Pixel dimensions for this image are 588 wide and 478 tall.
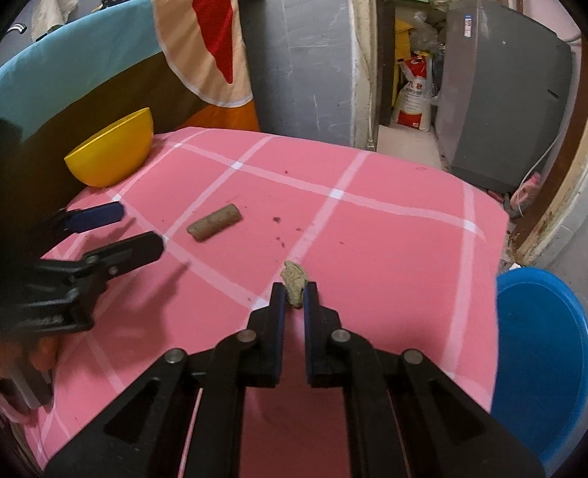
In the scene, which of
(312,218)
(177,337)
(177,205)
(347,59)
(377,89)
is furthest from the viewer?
(377,89)

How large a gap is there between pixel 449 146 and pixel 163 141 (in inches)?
42.86

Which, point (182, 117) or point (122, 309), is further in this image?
point (182, 117)

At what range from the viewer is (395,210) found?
0.510 feet

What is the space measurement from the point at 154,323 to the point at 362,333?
0.124 meters

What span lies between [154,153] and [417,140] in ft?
4.263

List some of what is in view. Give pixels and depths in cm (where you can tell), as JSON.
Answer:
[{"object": "blue bin", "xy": [540, 356]}, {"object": "crumpled scrap", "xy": [294, 279], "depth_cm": 12.8}, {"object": "distant sack", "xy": [413, 101], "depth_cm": 106.4}]

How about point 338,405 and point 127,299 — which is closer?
point 338,405

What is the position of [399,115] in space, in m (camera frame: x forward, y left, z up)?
(1.182, -0.652, 0.751)

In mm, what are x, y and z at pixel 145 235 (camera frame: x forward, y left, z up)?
(115, 86, 1)

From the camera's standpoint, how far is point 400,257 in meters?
0.130

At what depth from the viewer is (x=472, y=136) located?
2.155 ft

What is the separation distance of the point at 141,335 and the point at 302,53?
0.618 m

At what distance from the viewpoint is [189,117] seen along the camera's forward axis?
36.4cm

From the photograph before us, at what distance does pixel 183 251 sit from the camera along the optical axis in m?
0.160

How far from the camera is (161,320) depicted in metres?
0.124

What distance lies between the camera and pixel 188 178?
213mm

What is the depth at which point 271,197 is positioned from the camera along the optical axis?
7.28 inches
